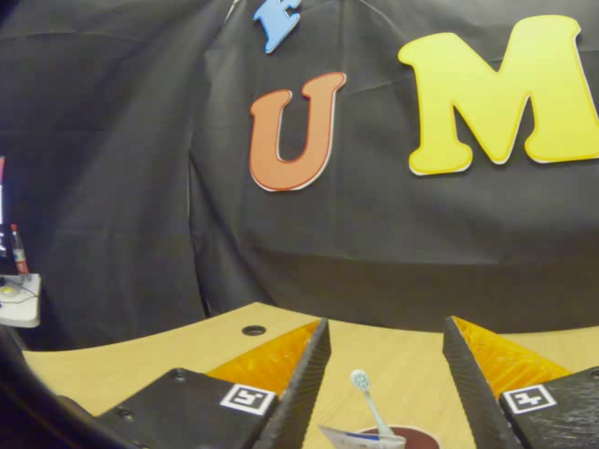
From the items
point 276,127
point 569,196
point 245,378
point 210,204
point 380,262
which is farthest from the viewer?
point 210,204

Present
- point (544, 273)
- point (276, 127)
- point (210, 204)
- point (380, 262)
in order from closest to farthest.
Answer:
1. point (544, 273)
2. point (380, 262)
3. point (276, 127)
4. point (210, 204)

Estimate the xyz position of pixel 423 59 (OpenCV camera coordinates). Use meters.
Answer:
(0.216, -0.360, 0.441)

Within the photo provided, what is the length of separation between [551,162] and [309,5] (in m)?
0.832

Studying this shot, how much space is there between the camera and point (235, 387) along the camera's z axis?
0.274 feet

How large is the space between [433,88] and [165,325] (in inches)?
45.77

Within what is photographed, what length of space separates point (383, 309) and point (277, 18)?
1016 millimetres

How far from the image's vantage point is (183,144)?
98.3 cm

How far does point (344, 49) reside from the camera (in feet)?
1.905

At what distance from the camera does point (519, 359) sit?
7.4 cm

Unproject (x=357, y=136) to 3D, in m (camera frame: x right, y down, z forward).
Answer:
(0.113, -0.203, 0.563)

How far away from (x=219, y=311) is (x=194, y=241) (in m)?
0.296

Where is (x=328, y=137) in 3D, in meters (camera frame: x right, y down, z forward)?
(0.057, -0.215, 0.615)

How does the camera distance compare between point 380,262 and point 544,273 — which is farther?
point 380,262

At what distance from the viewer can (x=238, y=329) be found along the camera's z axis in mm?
688

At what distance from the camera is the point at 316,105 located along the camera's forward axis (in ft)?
2.096

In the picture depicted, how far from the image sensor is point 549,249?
0.330m

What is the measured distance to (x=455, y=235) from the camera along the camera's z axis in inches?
17.31

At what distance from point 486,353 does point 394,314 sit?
508mm

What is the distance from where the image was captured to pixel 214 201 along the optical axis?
920 millimetres

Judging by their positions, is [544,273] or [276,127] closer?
[544,273]

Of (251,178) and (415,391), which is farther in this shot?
(251,178)

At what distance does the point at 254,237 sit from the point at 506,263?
617 mm
